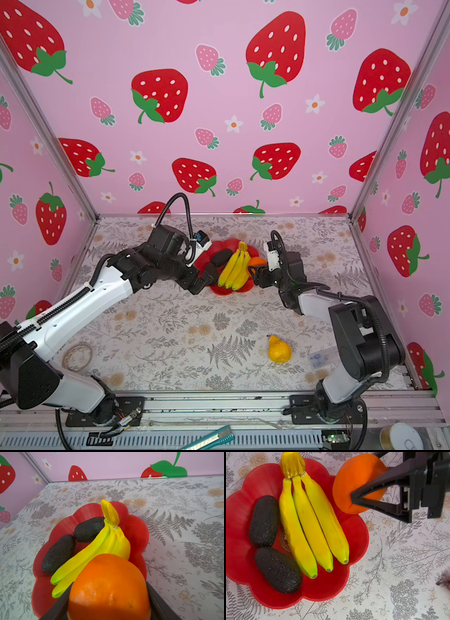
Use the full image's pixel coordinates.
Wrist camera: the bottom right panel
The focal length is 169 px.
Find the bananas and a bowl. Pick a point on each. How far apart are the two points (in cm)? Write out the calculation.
Bananas: pixel (310, 524), depth ≈ 29.1 cm
Bowl: pixel (237, 545), depth ≈ 29.5 cm
Offset across the image ≈ 13.2 cm
Depth offset = 29.5 - 29.1 = 0.4 cm
Total distance = sqrt(offset across the image^2 + depth offset^2) = sqrt(13.2^2 + 0.4^2) = 13.2 cm
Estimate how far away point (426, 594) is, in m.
0.304
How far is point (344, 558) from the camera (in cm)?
26.6
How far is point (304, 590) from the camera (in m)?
0.268
